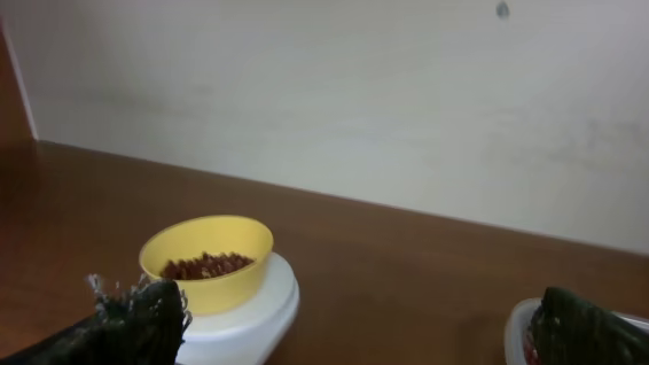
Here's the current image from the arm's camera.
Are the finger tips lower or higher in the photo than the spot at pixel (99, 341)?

higher

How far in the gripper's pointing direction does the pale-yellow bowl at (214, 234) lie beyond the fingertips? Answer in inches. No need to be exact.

11 inches

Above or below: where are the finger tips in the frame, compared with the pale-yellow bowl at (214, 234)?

below

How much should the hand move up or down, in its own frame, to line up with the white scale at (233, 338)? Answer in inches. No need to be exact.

8 inches down

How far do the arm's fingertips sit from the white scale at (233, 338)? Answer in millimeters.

283 millimeters

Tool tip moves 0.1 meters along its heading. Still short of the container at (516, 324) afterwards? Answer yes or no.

yes

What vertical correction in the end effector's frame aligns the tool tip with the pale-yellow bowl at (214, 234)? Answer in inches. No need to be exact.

7 inches down

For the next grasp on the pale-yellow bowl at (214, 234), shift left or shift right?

left

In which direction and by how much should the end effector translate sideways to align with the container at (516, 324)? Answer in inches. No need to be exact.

5 inches right

